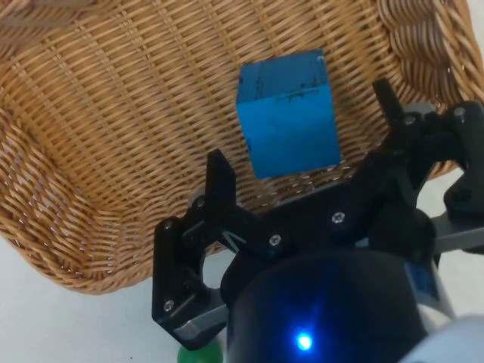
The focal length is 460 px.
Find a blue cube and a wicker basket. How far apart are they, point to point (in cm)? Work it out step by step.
Blue cube: pixel (287, 114), depth ≈ 23.9 cm
Wicker basket: pixel (114, 151), depth ≈ 31.9 cm
Offset across the image ≈ 11.3 cm
Depth offset = 31.9 − 23.9 = 8.0 cm
Straight-line distance = √(offset across the image² + depth offset²) = √(11.3² + 8.0²) = 13.8 cm
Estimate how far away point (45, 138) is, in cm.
31.8
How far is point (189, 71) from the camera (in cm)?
28.5
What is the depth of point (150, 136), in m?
0.312
